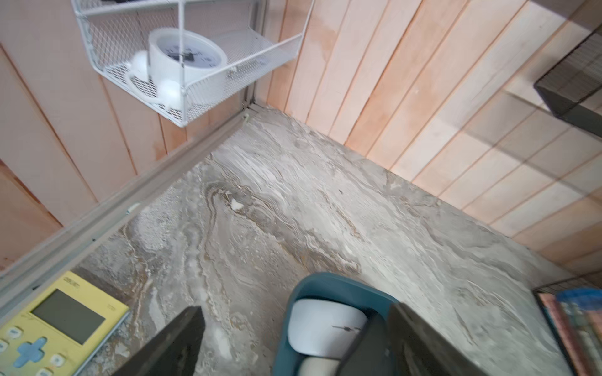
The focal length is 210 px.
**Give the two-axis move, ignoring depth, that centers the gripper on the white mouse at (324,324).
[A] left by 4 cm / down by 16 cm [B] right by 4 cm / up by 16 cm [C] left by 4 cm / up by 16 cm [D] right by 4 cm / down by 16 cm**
D

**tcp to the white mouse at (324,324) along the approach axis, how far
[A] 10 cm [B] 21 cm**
A

